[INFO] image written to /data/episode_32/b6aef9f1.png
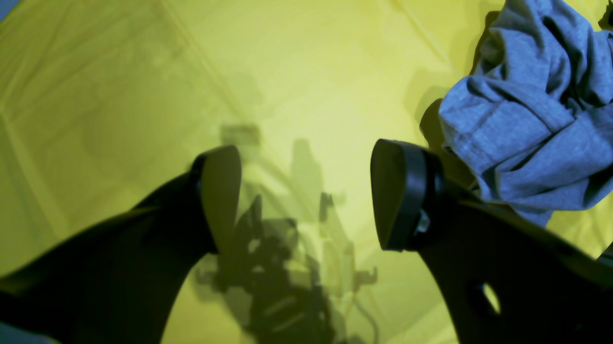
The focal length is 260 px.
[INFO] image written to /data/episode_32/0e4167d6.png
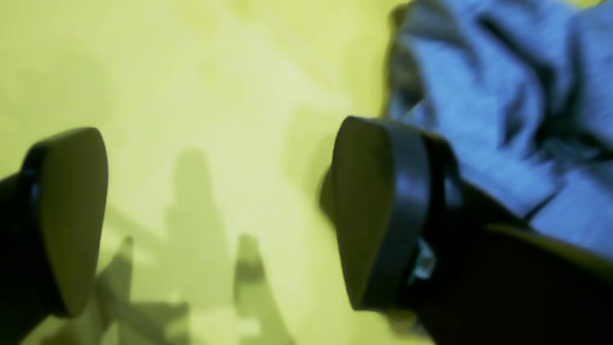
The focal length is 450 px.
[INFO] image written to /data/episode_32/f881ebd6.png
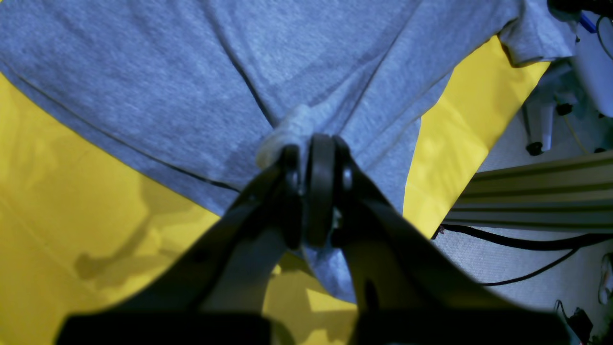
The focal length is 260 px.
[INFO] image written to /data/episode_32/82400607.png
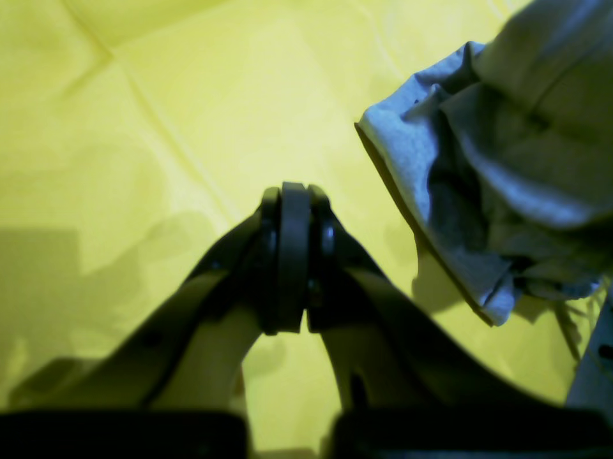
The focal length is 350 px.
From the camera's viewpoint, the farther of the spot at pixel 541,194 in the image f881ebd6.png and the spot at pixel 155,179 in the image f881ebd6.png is the spot at pixel 541,194 in the image f881ebd6.png.
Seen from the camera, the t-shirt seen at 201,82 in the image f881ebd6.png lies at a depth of 21.7 cm.
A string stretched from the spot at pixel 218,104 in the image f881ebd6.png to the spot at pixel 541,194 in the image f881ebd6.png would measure 36.2 cm.
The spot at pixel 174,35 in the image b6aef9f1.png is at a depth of 31.2 cm.
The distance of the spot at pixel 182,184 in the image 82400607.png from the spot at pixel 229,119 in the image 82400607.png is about 5.4 cm.
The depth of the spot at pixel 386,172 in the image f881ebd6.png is 23.3 cm.
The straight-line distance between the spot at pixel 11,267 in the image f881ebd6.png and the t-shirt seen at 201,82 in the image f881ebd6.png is 18.7 cm.
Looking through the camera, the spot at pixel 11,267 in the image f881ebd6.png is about 17.4 cm away.
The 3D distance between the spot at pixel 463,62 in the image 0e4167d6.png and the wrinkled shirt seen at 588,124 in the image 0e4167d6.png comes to 7.1 cm.
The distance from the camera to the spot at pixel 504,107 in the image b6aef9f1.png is 23.3 cm.
